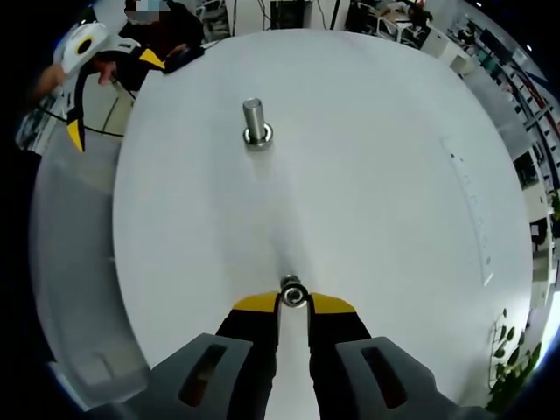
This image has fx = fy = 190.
Distance from the spot at pixel (238, 246) to the spot at pixel (293, 249)?
A: 11.3 cm B: 5.7 cm
B

Distance from the spot at pixel (249, 231) to the spot at pixel (327, 175)?
A: 7.5 cm B: 10.6 cm C: 15.0 cm
B

Distance from the spot at pixel (435, 170) to the spot at pixel (211, 324)?
A: 80.6 cm B: 36.8 cm
B

